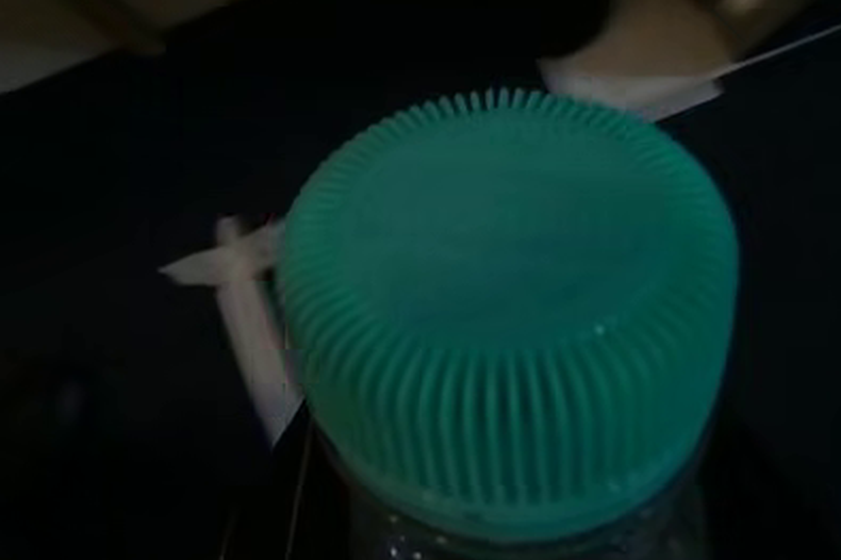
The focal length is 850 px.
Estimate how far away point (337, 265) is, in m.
0.069
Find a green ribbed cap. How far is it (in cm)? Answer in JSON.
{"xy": [509, 265], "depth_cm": 6.6}
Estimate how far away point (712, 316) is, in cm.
6.7
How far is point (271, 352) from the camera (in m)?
0.615
